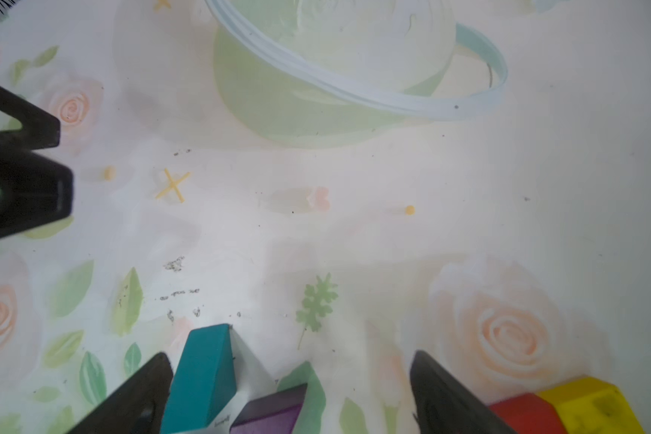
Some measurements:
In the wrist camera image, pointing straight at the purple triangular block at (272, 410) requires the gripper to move down.
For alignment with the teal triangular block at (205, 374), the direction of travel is left.
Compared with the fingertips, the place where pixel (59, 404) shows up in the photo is lower.
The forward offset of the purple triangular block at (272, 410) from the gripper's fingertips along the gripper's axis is 0.015 m.
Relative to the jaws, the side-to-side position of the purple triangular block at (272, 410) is 0.010 m left.
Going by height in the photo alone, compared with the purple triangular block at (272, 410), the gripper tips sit higher.
